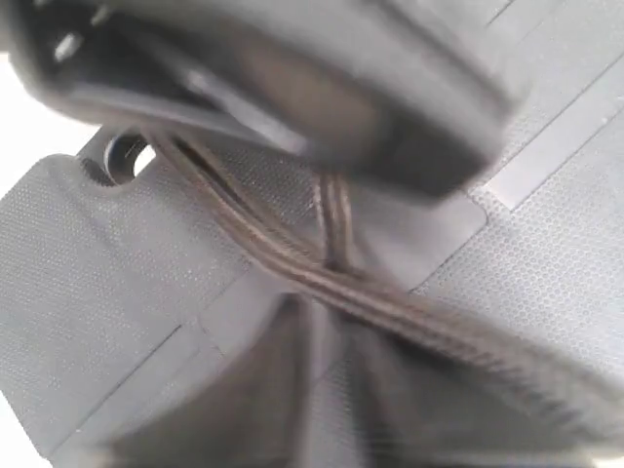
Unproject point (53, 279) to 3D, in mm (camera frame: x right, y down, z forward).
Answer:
(-99, 25, 186)

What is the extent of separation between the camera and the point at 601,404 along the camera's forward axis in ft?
0.436

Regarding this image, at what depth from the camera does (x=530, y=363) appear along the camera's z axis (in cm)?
13.7

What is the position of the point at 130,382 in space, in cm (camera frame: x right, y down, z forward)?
(-6.3, 5.9, 17.0)

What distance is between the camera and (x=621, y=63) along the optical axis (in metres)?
0.149

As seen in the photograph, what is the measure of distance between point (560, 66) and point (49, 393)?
0.687 ft

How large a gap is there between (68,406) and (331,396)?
3.84 inches

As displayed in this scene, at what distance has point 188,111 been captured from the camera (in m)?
0.103

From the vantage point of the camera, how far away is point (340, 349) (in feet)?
0.506

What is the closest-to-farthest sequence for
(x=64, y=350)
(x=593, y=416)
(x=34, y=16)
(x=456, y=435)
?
(x=456, y=435), (x=34, y=16), (x=593, y=416), (x=64, y=350)

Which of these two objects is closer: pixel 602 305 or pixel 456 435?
pixel 456 435

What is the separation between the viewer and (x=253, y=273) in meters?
0.166

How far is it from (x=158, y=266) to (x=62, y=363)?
0.051 m

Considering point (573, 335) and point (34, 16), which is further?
point (573, 335)

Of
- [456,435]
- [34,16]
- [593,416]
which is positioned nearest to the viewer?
[456,435]

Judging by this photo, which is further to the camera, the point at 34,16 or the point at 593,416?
the point at 593,416

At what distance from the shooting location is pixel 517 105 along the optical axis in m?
0.155

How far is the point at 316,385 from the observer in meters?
0.153

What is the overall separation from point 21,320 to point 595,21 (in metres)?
0.228

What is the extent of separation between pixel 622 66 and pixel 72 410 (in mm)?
217

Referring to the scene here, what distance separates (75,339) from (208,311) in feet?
0.175

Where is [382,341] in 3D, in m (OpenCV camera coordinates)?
(0.013, 0.024, 0.090)

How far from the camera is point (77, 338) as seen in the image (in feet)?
0.586
